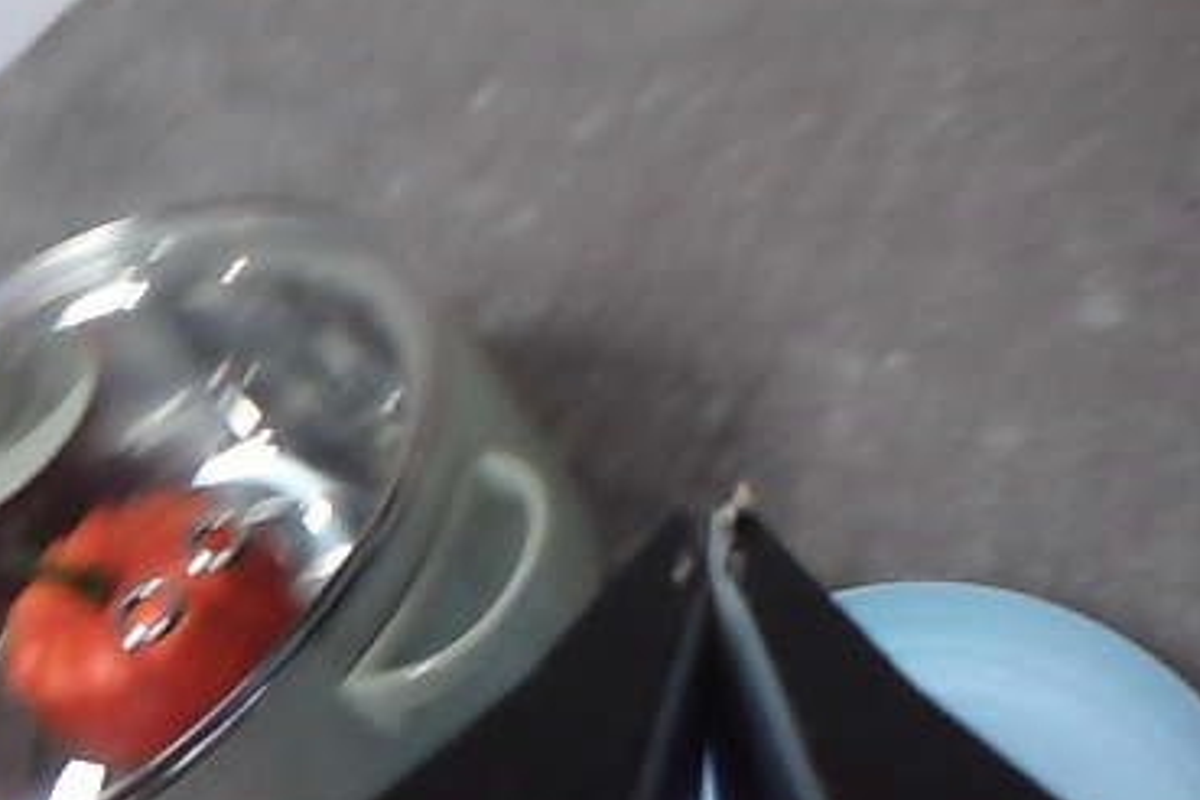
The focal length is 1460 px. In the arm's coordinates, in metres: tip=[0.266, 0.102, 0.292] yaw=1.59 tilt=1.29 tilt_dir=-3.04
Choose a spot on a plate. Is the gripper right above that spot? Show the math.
Plate: at (1045, 707)
Spot straight below the gripper: below the picture
Offset right in the picture ≈ 0.022 m
Offset up in the picture ≈ 0.157 m
Picture right, in the arm's axes = (cos(yaw), sin(yaw)) = (cos(1.59), sin(1.59)) = (-0.019, 1.000)
Picture up, in the arm's axes = (-sin(yaw), cos(yaw)) = (-1.000, -0.019)
Move = offset right · picture right + offset up · picture up = 0.022 · (-0.019, 1.000) + 0.157 · (-1.000, -0.019) = (-0.157, 0.019) m
Goal = tip + move = (0.266, 0.102) + (-0.157, 0.019) = (0.109, 0.121) m
Distance to move = √((-0.157)² + 0.019²) = 0.158 m
Lined up (within 0.02 m)? 0.158 ≥ 0.02, so no
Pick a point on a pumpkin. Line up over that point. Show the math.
Pumpkin: at (141, 613)
Spot straight below the gripper: below the picture
Offset right in the picture ≈ -0.214 m
Offset up in the picture ≈ 0.173 m
Picture right, in the arm's axes = (cos(yaw), sin(yaw)) = (cos(1.59), sin(1.59)) = (-0.019, 1.000)
Picture up, in the arm's axes = (-sin(yaw), cos(yaw)) = (-1.000, -0.019)
Move = offset right · picture right + offset up · picture up = -0.214 · (-0.019, 1.000) + 0.173 · (-1.000, -0.019) = (-0.169, -0.217) m
Goal = tip + move = (0.266, 0.102) + (-0.169, -0.217) = (0.097, -0.115) m
Distance to move = √((-0.169)² + (-0.217)²) = 0.275 m
Lined up before moving (within 0.02 m)? 0.275 ≥ 0.02, so no
